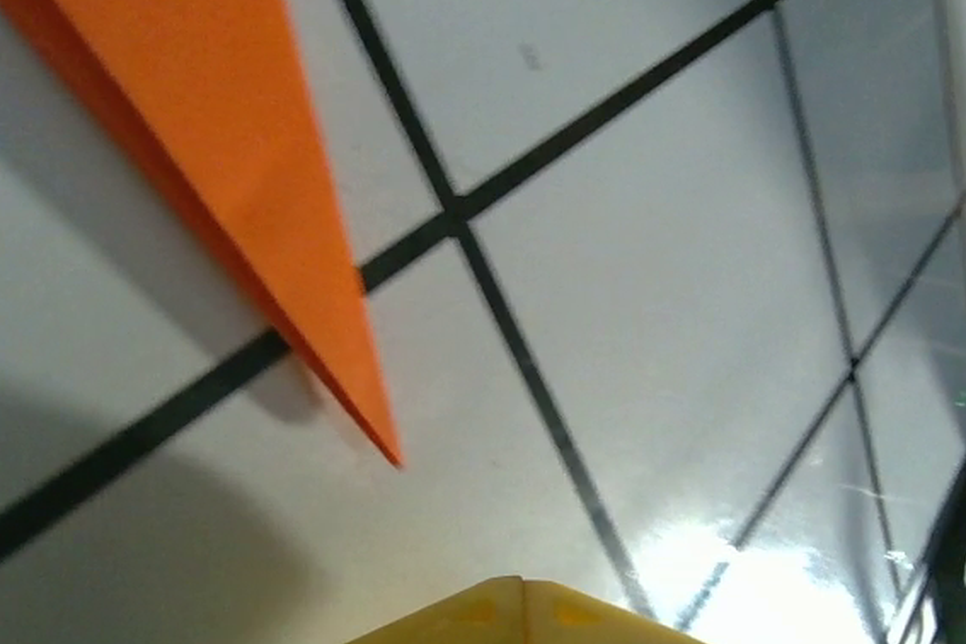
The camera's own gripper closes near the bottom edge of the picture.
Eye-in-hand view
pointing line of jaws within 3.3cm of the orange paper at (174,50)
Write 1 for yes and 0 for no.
0
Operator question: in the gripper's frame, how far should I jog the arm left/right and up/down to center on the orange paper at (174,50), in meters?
left: 0.035 / up: 0.071
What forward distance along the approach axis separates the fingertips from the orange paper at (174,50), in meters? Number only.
0.006
